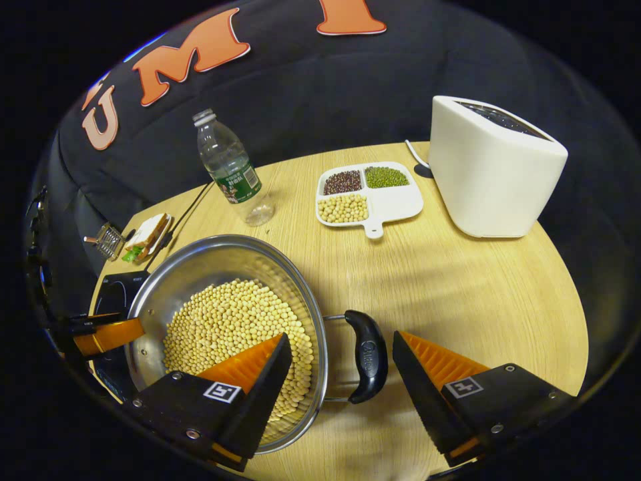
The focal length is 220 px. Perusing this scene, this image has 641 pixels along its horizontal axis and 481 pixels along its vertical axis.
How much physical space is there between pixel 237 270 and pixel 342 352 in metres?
0.157

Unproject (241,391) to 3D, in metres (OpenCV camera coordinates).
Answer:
(-0.036, 0.072, 0.065)

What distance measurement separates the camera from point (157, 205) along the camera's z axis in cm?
57.0

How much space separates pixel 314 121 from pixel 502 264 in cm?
49.3

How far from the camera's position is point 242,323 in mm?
211

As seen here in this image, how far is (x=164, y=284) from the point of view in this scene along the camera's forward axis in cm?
22.3

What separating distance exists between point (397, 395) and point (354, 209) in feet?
0.838

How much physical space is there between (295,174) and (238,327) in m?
0.342

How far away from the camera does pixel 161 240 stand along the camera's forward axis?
399mm

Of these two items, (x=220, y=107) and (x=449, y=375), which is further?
(x=220, y=107)

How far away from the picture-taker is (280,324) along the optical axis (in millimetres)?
202

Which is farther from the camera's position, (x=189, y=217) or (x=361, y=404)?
(x=189, y=217)

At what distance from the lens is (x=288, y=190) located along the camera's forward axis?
38.9 cm

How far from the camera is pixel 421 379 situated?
0.080m

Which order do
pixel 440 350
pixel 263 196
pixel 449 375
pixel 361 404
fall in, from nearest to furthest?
pixel 449 375 → pixel 440 350 → pixel 361 404 → pixel 263 196

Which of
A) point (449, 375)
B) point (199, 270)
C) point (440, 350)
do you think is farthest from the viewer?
point (199, 270)

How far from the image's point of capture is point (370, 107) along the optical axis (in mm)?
397

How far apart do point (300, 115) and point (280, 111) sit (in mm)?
50

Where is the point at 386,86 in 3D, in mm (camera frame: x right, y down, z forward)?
(137, -393, 342)

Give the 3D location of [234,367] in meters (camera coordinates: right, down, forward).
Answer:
(-0.050, 0.079, 0.092)

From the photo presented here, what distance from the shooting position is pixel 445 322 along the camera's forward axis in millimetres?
169

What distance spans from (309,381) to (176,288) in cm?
21.3

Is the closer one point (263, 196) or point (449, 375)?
point (449, 375)
